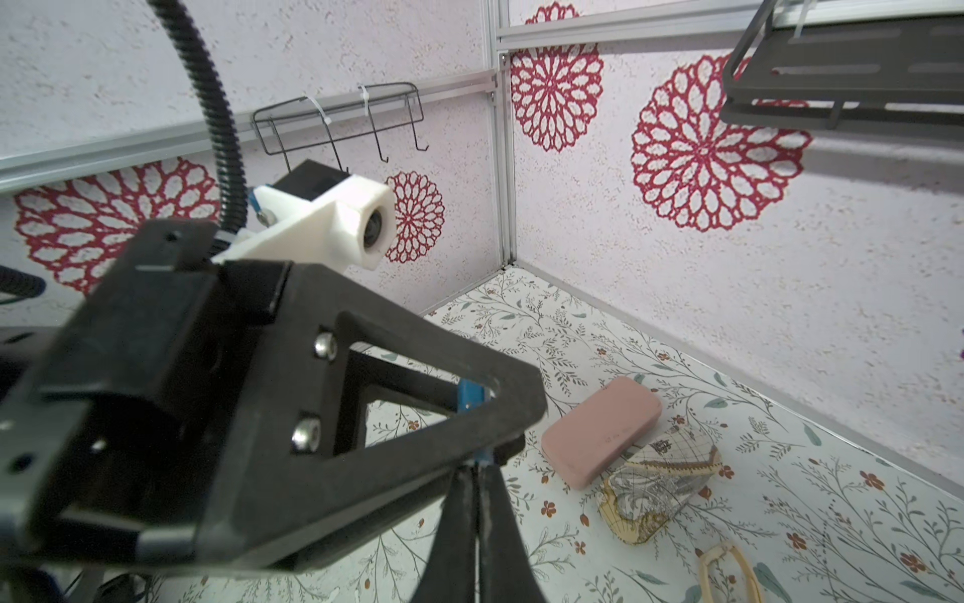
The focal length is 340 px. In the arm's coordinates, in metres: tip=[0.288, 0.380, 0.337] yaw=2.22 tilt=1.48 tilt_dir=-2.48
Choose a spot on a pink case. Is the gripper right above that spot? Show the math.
Pink case: at (587, 438)
Spot straight below the gripper: (475, 486)
Gap right in the picture ≈ 0.102 m
Gap up in the picture ≈ 0.205 m
Picture right, in the arm's axes = (cos(yaw), sin(yaw)) = (cos(2.22), sin(2.22)) = (-0.605, 0.797)
Picture up, in the arm's axes = (-sin(yaw), cos(yaw)) = (-0.797, -0.605)
Move = gap right × picture right + gap up × picture up = 0.102 × (-0.605, 0.797) + 0.205 × (-0.797, -0.605) = (-0.225, -0.043) m
New position = tip + move = (0.288, 0.380) + (-0.225, -0.043) = (0.063, 0.337) m
Distance to move = √((-0.225)² + (-0.043)²) = 0.229 m
Lined up (within 0.02 m)? 0.229 ≥ 0.02, so no
